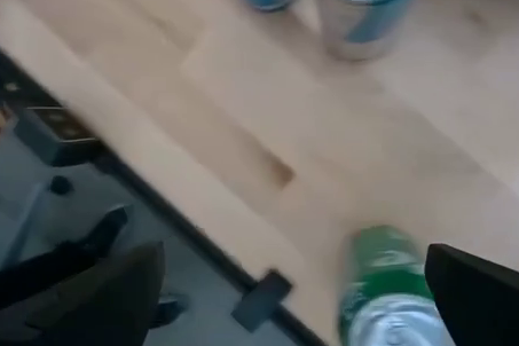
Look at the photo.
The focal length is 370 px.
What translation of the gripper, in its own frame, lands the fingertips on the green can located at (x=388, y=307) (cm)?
5.0 centimeters to the right, then 5.7 centimeters down, then 4.8 centimeters forward
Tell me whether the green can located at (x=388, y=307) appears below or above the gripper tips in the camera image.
below
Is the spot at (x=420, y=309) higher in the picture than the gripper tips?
no
